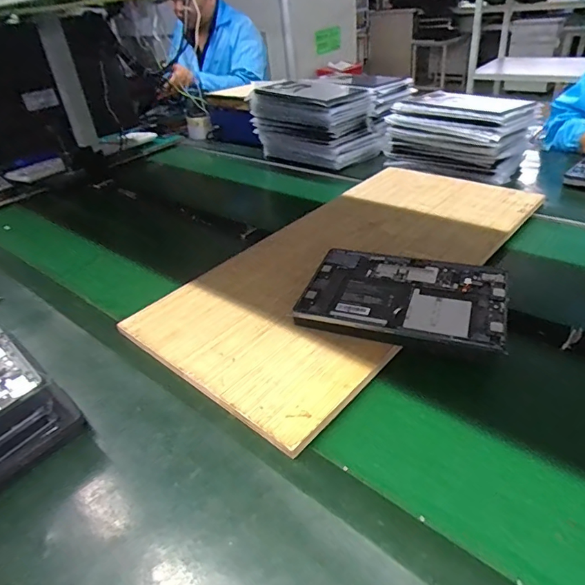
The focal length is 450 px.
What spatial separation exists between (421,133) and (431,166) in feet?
0.251

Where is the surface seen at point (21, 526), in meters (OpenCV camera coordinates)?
(-0.270, 0.233, 0.449)

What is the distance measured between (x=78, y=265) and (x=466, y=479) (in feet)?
2.714

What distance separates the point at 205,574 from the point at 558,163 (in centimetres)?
119.4

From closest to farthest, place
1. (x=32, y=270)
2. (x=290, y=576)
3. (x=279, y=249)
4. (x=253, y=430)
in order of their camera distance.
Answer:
(x=290, y=576) → (x=253, y=430) → (x=279, y=249) → (x=32, y=270)

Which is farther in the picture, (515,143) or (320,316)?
(515,143)

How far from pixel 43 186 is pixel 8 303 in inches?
25.00

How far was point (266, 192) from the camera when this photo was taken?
129.1 cm

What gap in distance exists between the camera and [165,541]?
1.356 feet

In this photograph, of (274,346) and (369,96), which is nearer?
(274,346)

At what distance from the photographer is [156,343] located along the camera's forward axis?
612 mm

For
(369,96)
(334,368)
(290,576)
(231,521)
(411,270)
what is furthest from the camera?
(369,96)

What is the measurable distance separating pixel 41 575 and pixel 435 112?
100.6cm

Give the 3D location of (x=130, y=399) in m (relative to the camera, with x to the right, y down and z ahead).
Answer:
(-0.201, 0.132, 0.558)

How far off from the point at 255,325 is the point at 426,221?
0.393 metres

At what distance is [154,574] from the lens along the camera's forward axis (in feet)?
1.277

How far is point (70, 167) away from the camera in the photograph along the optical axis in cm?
132.3

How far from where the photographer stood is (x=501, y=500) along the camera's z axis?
0.408 metres

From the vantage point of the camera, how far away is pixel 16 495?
48.1 cm

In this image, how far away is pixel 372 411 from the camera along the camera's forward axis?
0.502 m

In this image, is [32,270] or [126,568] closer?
[126,568]

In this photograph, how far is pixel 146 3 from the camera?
1.071 m

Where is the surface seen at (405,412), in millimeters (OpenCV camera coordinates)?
(125, 133, 498)
